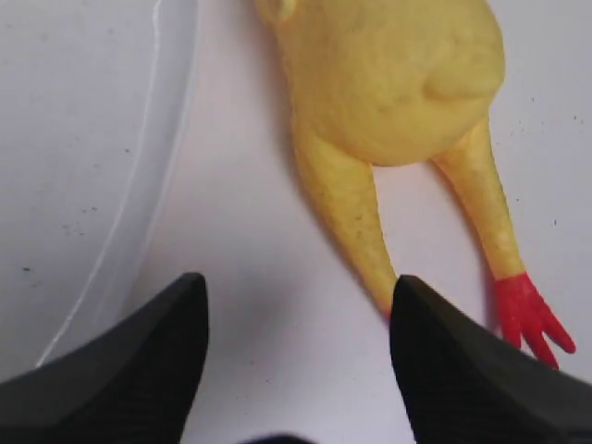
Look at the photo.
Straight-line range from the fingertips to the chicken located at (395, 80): seventy-six millimetres.
